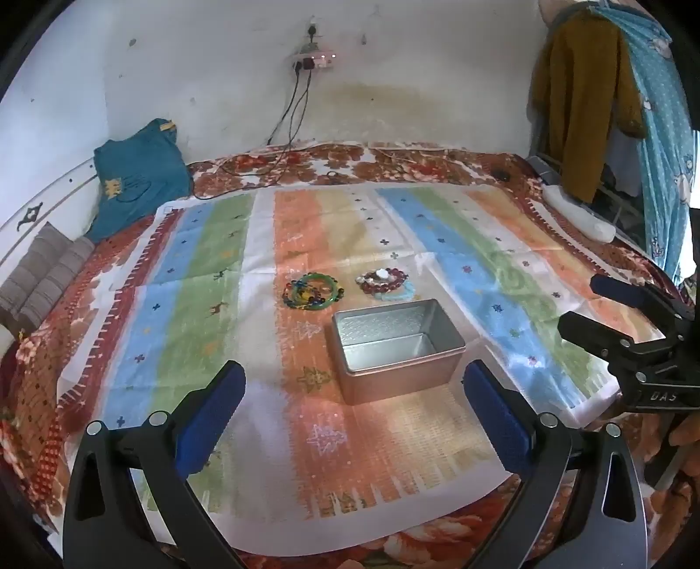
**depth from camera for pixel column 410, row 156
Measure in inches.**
39.2

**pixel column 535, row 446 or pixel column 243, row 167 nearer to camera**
pixel column 535, row 446

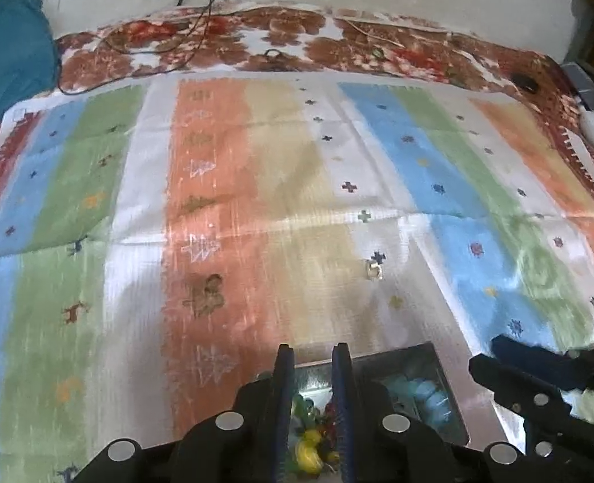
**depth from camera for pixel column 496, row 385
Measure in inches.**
5.4

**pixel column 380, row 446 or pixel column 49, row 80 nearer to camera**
pixel column 380, row 446

